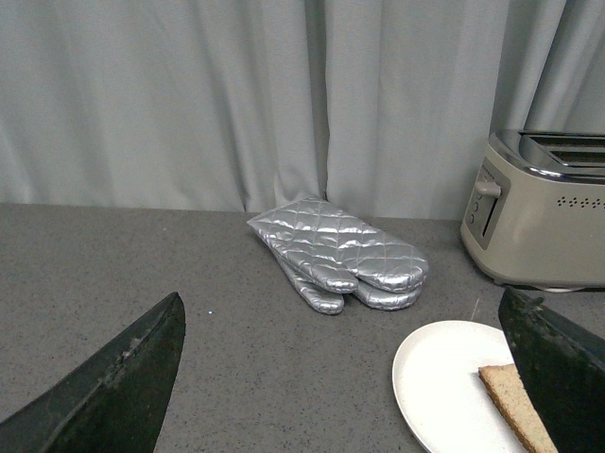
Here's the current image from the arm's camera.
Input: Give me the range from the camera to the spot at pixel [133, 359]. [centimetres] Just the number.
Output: 7.3
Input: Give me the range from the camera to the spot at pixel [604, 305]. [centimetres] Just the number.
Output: 51.9
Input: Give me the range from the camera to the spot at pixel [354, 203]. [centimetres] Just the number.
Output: 68.3
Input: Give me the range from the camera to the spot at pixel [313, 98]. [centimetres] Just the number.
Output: 60.0
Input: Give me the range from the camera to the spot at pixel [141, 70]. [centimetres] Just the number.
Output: 57.9
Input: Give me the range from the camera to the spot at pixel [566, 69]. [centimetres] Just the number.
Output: 55.5
